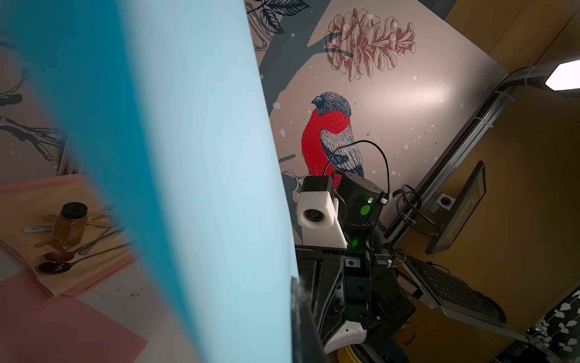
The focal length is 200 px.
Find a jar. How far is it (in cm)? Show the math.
Location: (71, 220)
Edge pixels: (63, 250), (76, 202)
Span in the image = √((76 − 63)² + (250 − 202)²) = 50 px
Physical span ≈ 11.2 cm
Distance from the camera = focal length × physical span ÷ span in the image = 200 × 11.2 ÷ 50 = 44.8 cm
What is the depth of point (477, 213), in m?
0.676
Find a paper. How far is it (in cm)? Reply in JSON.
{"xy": [51, 329], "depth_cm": 38.2}
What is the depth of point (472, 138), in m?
0.562
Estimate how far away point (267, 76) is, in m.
0.588
